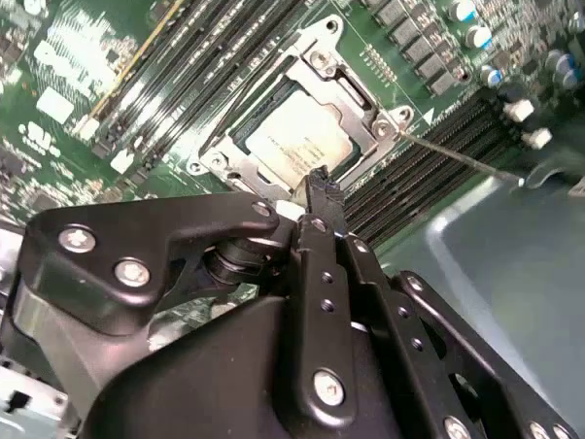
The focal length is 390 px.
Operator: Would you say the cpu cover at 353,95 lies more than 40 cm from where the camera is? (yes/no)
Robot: No.
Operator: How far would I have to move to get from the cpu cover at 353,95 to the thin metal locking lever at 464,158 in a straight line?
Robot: 7.1 cm.
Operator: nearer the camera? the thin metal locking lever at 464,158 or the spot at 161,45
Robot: The spot at 161,45.
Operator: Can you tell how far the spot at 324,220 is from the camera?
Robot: 12.9 cm.
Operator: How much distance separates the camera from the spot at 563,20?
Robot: 17.5 cm.
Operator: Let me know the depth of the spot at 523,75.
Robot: 18.7 cm.
